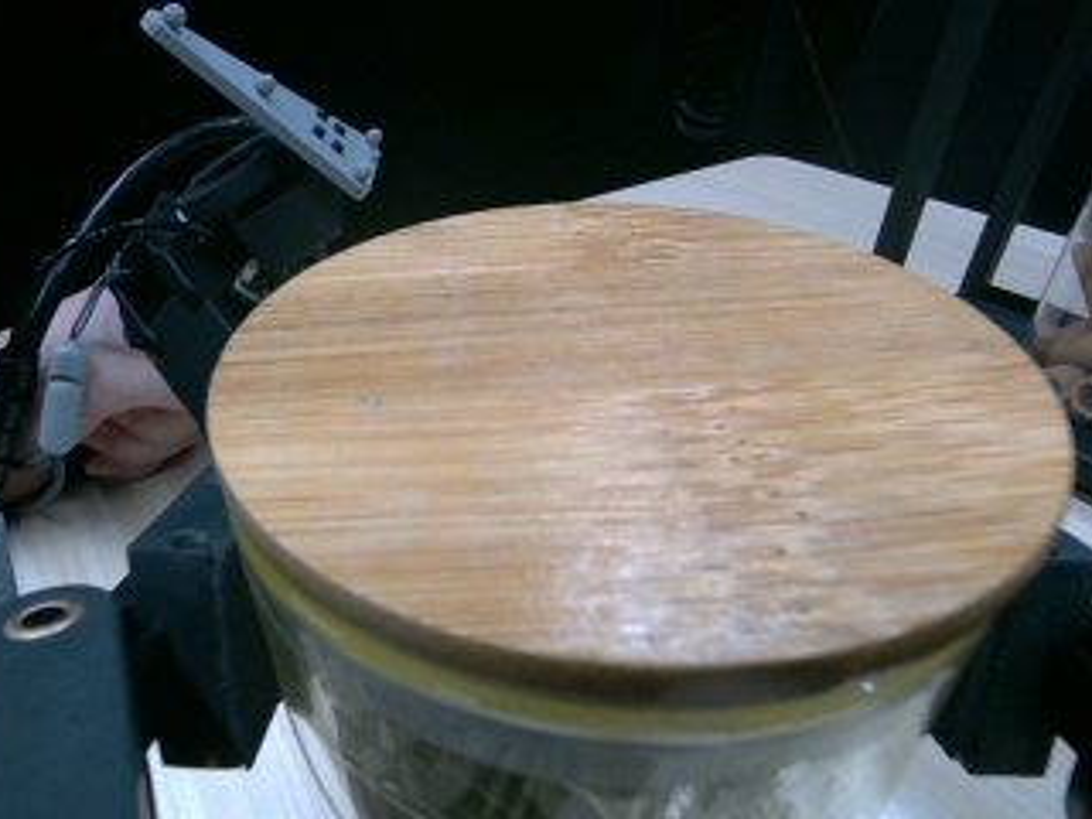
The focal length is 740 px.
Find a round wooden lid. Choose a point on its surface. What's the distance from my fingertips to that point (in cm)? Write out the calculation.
Where the fingertips would meet: pixel (565, 465), depth ≈ 11.2 cm
Round wooden lid: pixel (626, 441), depth ≈ 6.3 cm
Forward = object depth − fingertip depth = 6.3 − 11.2 = -4.9 cm
Right of the fingertips ≈ 0.1 cm
Down from the fingertips ≈ -0.6 cm
Straight-line distance = √(forward² + right² + down²) = √((-4.9)² + 0.1² + (-0.6)²) = 4.9 cm
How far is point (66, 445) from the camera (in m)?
0.229
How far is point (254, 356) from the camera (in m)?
0.073
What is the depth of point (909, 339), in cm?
7.6
